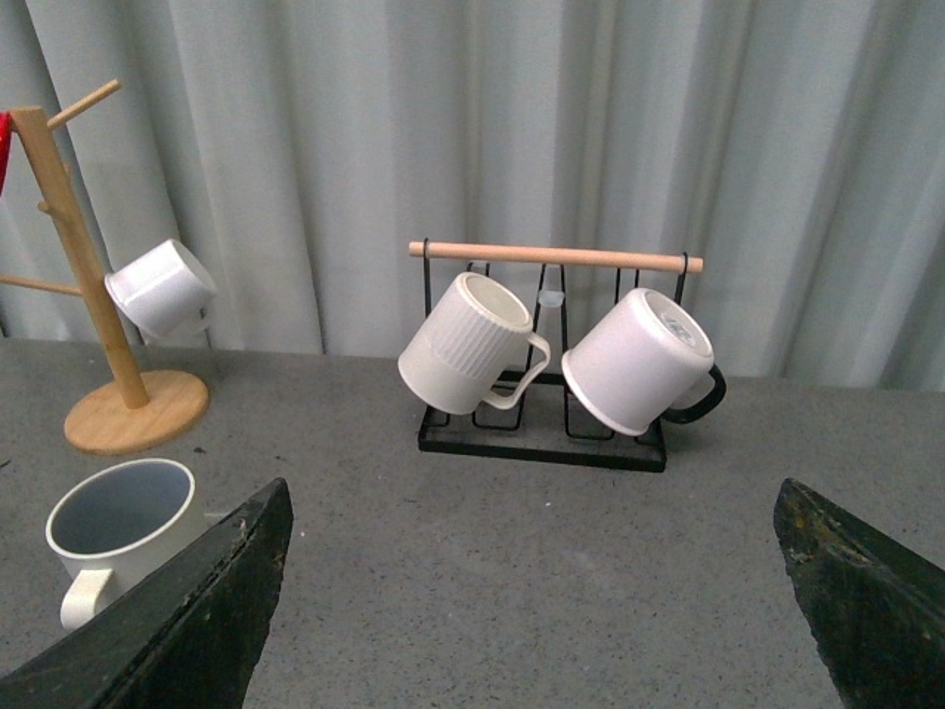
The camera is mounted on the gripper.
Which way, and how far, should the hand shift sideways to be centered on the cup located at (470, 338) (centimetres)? Left: 1.2 centimeters.
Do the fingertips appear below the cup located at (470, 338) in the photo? Yes.
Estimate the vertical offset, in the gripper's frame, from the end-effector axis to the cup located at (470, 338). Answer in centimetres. Down: 14.7 centimeters.
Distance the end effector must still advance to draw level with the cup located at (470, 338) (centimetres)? 33.4 centimeters.
